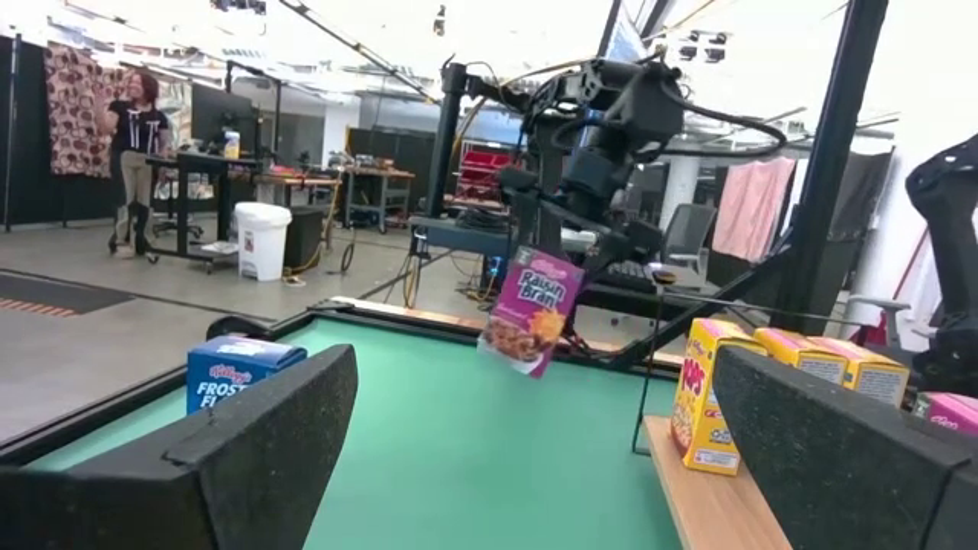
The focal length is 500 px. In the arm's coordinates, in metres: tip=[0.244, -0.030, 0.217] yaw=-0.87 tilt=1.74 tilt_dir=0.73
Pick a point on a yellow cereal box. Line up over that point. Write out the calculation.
Yellow cereal box: pixel (700, 434)
Spot straight below the gripper: below the image
Offset right in the image ≈ 0.200 m
Offset up in the image ≈ 0.304 m
Image right, in the arm's axes = (cos(yaw), sin(yaw)) = (cos(-0.87), sin(-0.87)) = (0.645, -0.764)
Image up, in the arm's axes = (-sin(yaw), cos(yaw)) = (0.764, 0.645)
Move = offset right · image right + offset up · image up = 0.200 · (0.645, -0.764) + 0.304 · (0.764, 0.645) = (0.361, 0.043) m
Goal = tip + move = (0.244, -0.030) + (0.361, 0.043) = (0.605, 0.013) m
Length of the move = √(0.361² + 0.043²) = 0.364 m
Lined up before moving (within 0.02 m)? 0.364 ≥ 0.02, so no
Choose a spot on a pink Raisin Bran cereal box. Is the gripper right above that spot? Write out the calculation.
Pink Raisin Bran cereal box: pixel (524, 327)
Spot straight below the gripper: below the image
Offset right in the image ≈ 0.036 m
Offset up in the image ≈ 0.383 m
Image right, in the arm's axes = (cos(yaw), sin(yaw)) = (cos(-0.87), sin(-0.87)) = (0.645, -0.764)
Image up, in the arm's axes = (-sin(yaw), cos(yaw)) = (0.764, 0.645)
Move = offset right · image right + offset up · image up = 0.036 · (0.645, -0.764) + 0.383 · (0.764, 0.645) = (0.316, 0.220) m
Goal = tip + move = (0.244, -0.030) + (0.316, 0.220) = (0.560, 0.190) m
Length of the move = √(0.316² + 0.220²) = 0.385 m
Lined up (within 0.02 m)? 0.385 ≥ 0.02, so no
